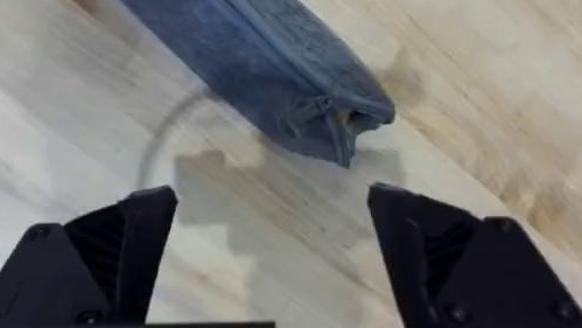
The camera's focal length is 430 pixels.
Find the distance between pixel (x=139, y=103) and the camera. In inches, please.
=> 13.3 inches
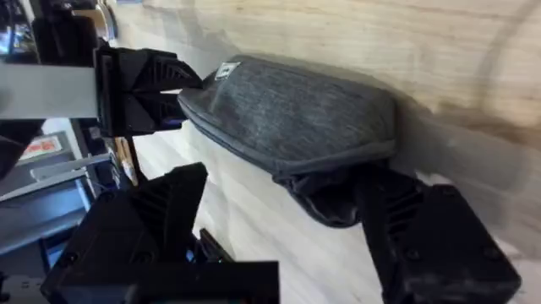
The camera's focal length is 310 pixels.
Find the distance between pixel (x=422, y=158) and the camera. In inches, please.
=> 8.3 inches
